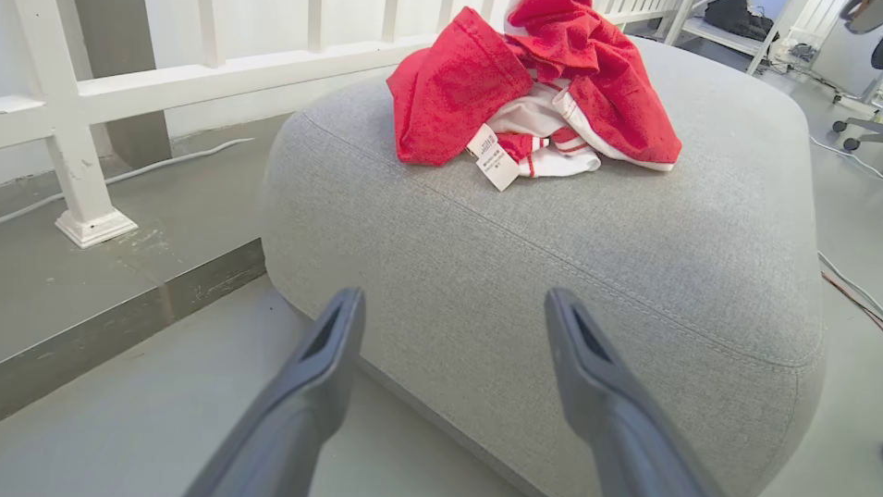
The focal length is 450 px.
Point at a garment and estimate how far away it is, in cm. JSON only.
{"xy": [553, 73], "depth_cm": 35.8}
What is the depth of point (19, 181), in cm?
65.3
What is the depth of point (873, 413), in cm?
76.1
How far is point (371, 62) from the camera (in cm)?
87.2
